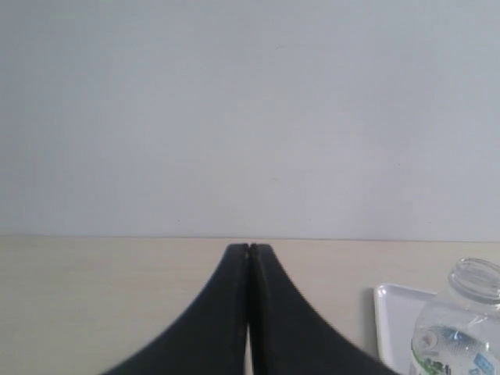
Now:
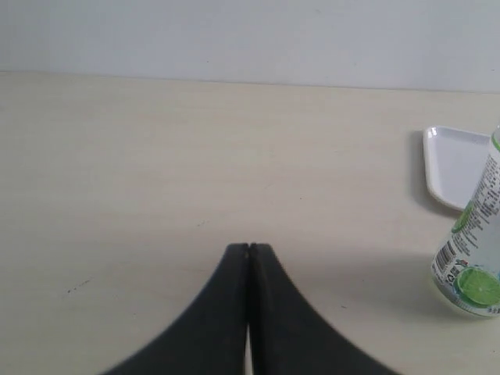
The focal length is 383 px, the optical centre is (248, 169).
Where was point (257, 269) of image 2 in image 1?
on the gripper
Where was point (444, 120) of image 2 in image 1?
[391, 274]
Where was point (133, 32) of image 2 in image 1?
[114, 199]
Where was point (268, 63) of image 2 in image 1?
[235, 221]
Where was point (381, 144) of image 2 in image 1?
[337, 304]
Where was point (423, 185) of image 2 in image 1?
[376, 351]
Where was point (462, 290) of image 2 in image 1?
out of view
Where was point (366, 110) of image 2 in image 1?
[323, 265]
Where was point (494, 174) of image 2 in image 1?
out of view
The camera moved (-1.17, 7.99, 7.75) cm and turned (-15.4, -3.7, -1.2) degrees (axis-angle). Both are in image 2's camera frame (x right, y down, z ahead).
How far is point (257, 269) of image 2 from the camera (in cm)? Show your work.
In image 1: it moves with the camera, so can't triangulate
Estimated depth ≈ 9.7 cm
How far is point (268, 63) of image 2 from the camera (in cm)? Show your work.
In image 1: (235, 221)
Lens distortion: small
With the camera's turn undone = (235, 221) rotated by (15.4, 3.7, 1.2) degrees = (260, 117)
Parallax in y = 117 - 63 = 54 px
Pixels from centre = 117 - 169 = -52 px
Depth = (focal length × move down - pixels from centre × move ahead) / parallax = (383 × 7.99 - (-52) × 7.75) / 54 = (3060.17 - (-403)) / 54 = 3463.17 / 54 = 64.1 cm
